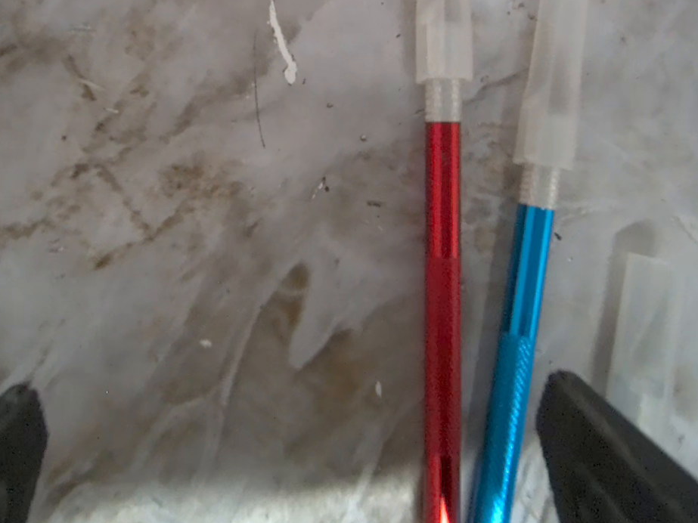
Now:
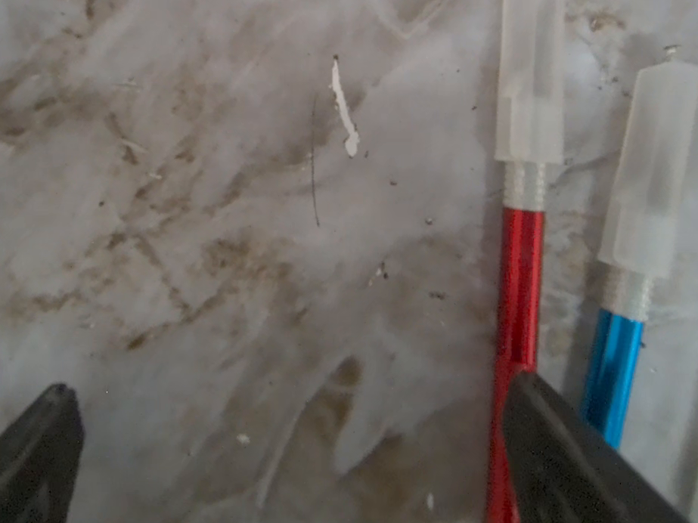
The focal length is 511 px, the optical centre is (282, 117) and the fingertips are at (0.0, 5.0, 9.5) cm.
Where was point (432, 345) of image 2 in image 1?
[373, 248]
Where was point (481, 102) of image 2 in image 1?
[404, 30]
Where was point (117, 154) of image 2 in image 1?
[76, 92]
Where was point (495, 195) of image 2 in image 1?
[420, 112]
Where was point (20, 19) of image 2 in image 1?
out of view
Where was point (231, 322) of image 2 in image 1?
[188, 238]
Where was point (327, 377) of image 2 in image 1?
[279, 282]
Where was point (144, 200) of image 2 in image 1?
[103, 133]
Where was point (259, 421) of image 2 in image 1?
[219, 326]
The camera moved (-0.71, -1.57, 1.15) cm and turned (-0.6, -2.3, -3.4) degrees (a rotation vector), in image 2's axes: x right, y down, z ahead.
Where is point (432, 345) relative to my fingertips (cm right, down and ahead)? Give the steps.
In image 1: (373, 248)
Lens distortion: small
Without the rotation = (373, 248) rotated by (0.6, 2.3, 3.4) degrees = (386, 249)
Parallax in y = 249 - 345 = -96 px
Pixels from centre = 249 - 117 = 132 px
Depth = (focal length * move down - pixels from centre * move ahead) / parallax = (511 * (-1.57) - 132 * 1.15) / (-96) = (-802.27 - 151.8) / (-96) = -954.07 / (-96) = 9.9 cm
Right of the camera ≈ 2.9 cm
Down from the camera ≈ 4.1 cm
Offset = (right, down, depth) - fingertips = (2.9, 4.1, 9.9) - (0.0, 5.0, 9.5) = (2.9, -0.9, 0.4) cm
Between the fingers? maybe
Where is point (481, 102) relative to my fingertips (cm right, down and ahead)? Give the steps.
In image 1: (404, 30)
Lens distortion: small
Without the rotation = (404, 30) rotated by (0.6, 2.3, 3.4) degrees = (431, 32)
Parallax in y = 32 - 102 = -70 px
Pixels from centre = 32 - 117 = -85 px
Depth = (focal length * move down - pixels from centre * move ahead) / parallax = (511 * (-1.57) - (-85) * 1.15) / (-70) = (-802.27 - (-97.75)) / (-70) = -704.52 / (-70) = 10.1 cm
Right of the camera = (x - centre x) * depth / focal length = (481 - 282) * 10.1 / 511 = 3.9 cm
Down from the camera = (y - centre y) * depth / focal length = (102 - 117) * 10.1 / 511 = -0.3 cm
Offset = (right, down, depth) - fingertips = (3.9, -0.3, 10.1) - (0.0, 5.0, 9.5) = (3.9, -5.3, 0.6) cm
Between the fingers? no
